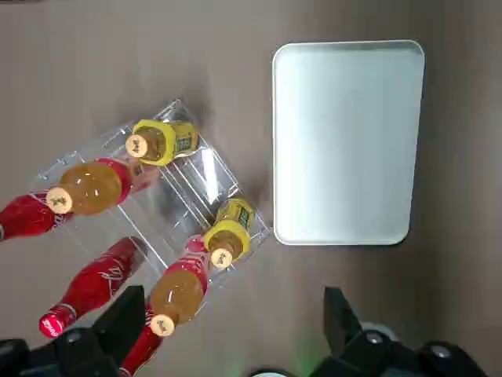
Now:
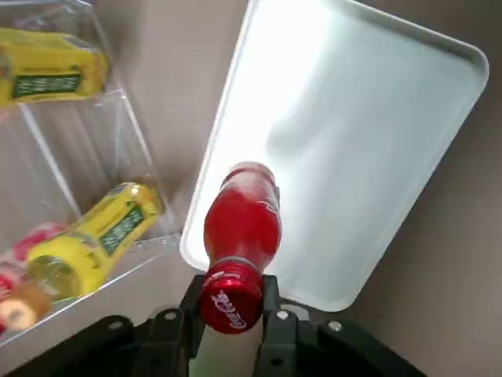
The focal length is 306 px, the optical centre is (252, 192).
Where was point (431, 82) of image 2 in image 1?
[393, 69]
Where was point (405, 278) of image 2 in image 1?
[437, 199]
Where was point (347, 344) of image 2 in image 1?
on the gripper
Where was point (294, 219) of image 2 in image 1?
[343, 186]
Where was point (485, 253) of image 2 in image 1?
[482, 161]
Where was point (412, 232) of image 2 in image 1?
[425, 165]
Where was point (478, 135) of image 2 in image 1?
[436, 87]
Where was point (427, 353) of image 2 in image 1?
[481, 254]
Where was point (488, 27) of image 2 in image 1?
[411, 28]
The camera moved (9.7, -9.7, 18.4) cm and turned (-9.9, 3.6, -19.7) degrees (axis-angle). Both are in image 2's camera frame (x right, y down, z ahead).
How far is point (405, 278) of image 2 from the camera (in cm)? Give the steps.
In image 1: (437, 199)
Lens distortion: small
Corrected for the turn = (437, 199) rotated by (9.9, -3.6, 19.7) degrees = (407, 204)
Parallax in y = 204 - 278 = -74 px
Pixels from centre = 204 - 192 = 12 px
Depth = (focal length × move down - pixels from centre × move ahead) / parallax = (306 × (-9.7) - 12 × 18.4) / (-74) = (-2968.2 - 220.8) / (-74) = -3189 / (-74) = 43.1 cm
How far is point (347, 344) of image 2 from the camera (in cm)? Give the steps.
In image 1: it moves with the camera, so can't triangulate
Depth by eye ≈ 9.3 cm
